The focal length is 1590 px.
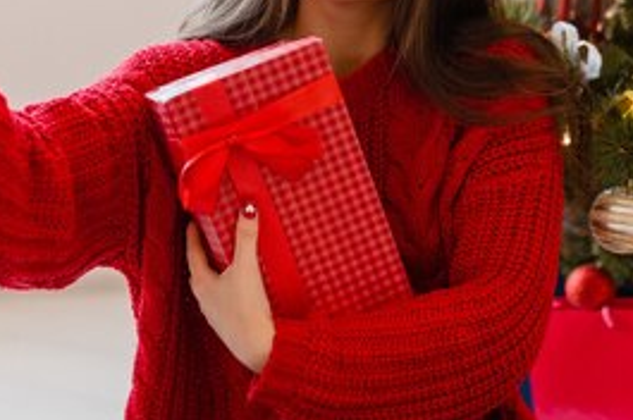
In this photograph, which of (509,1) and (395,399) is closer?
(395,399)

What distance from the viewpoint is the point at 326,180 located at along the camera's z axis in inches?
44.4

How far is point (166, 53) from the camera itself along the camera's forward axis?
4.11 feet

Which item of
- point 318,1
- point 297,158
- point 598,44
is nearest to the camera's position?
point 297,158

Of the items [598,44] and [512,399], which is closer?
[512,399]

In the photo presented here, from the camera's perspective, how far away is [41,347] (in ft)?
7.47

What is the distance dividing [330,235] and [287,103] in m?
0.11

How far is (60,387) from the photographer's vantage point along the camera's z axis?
2.07 meters

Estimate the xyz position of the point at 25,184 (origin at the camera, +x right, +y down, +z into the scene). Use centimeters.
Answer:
(-19, -2, 108)

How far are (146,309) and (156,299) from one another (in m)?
0.01

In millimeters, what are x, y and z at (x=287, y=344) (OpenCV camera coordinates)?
(-19, 93, 1103)

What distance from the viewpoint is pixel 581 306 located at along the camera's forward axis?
60.7 inches

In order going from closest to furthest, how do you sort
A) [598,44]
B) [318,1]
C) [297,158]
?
[297,158]
[318,1]
[598,44]

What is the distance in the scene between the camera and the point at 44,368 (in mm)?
2166

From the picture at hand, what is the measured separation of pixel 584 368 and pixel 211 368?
18.0 inches

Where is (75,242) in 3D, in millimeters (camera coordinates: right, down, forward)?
(-171, 23, 1156)

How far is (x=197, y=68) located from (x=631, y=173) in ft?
1.42

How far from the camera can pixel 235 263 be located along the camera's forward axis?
3.68ft

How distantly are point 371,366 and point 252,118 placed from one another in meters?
0.19

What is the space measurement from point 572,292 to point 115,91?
548 millimetres

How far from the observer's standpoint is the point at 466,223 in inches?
47.6

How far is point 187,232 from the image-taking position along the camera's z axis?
1170mm

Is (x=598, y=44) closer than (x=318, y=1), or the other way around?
(x=318, y=1)
